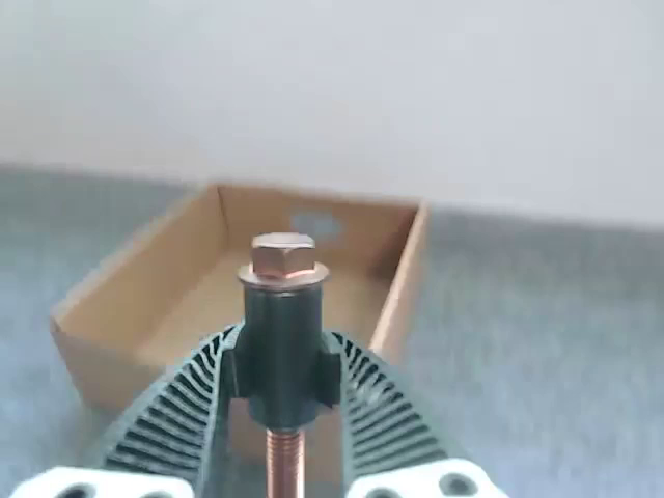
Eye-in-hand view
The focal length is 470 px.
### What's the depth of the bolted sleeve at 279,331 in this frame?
4.2 in

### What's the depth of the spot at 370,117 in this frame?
17.5 in

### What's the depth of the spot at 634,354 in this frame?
12.1 in

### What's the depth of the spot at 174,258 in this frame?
14.8 in

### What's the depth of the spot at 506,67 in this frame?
15.3 in

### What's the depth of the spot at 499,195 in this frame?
17.7 in

